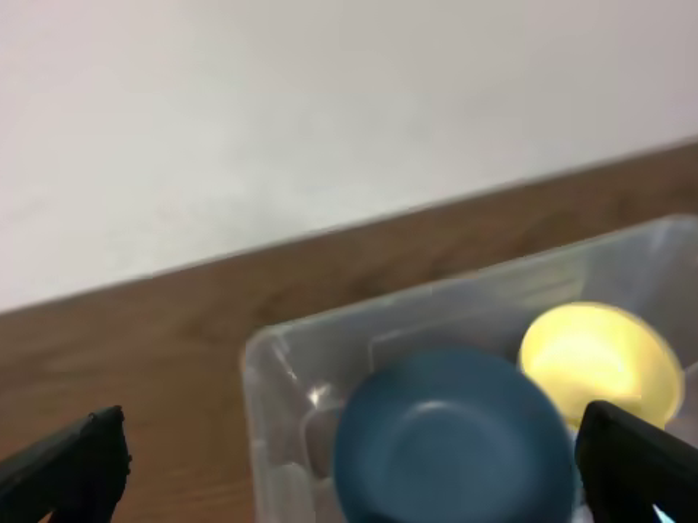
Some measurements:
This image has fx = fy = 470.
- Looking at this photo, would you say the yellow bowl seen at (601, 362) is nearer to the camera than the white wall seen at (309, 118)? (yes/no)
- yes
- Would you say the point at (263, 397) is behind the point at (150, 29), depth-wise, from the camera's view? (yes/no)
- no
- Checking: how far is the blue bowl seen at (450, 435) from my camera right now? A rough figure will do.
- Approximately 39 centimetres.
- Distance from camera to the point at (208, 378) minus distance to the point at (451, 365): what is it? A rough figure will do.
- About 13 centimetres.
